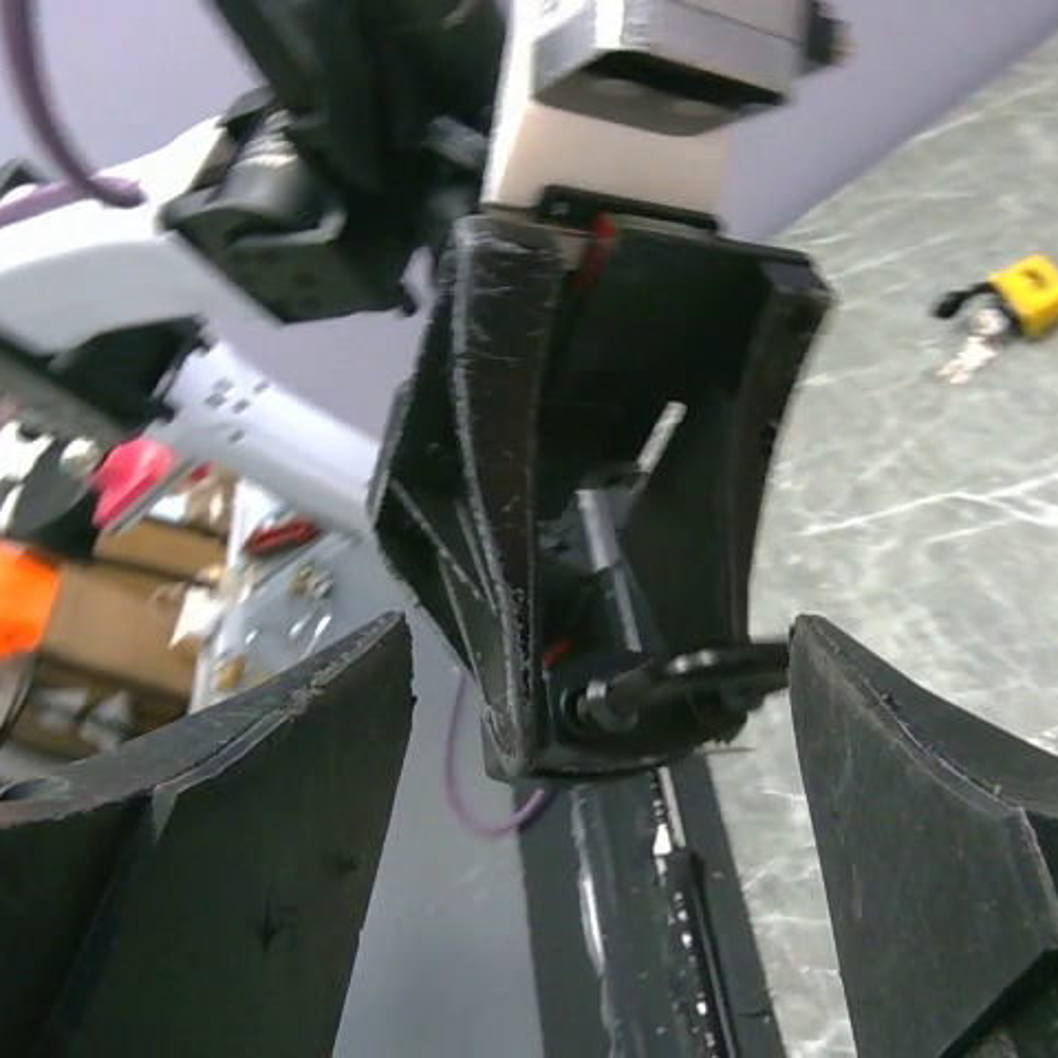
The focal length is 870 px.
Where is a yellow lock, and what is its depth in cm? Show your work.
Location: (1034, 287)
Endpoints: (1018, 263), (1057, 324)
Apparent size = √((1057 − 1018)² + (324 − 263)²) = 72 px
True size ≈ 4.8 cm
Distance from the camera = focal length × true size ÷ apparent size = 870 × 4.8 ÷ 72 = 58.0 cm
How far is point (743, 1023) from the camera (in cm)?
47.6
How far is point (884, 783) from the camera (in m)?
0.092
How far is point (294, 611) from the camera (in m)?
0.961
